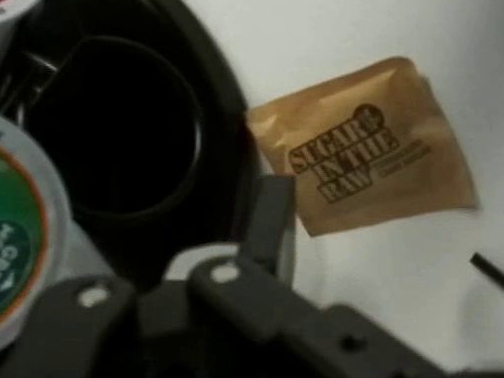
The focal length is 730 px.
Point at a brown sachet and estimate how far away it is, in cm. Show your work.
Pixel: (353, 134)
Endpoints: (333, 79), (385, 220)
Span in pixels = √((385 − 333)² + (220 − 79)²) = 150 px
Actual span ≈ 4.8 cm
Distance = focal length × actual span ÷ span in pixels = 730 × 4.8 ÷ 150 = 23.4 cm
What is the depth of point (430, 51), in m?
0.208
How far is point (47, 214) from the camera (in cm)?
14.6
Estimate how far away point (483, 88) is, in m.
0.206
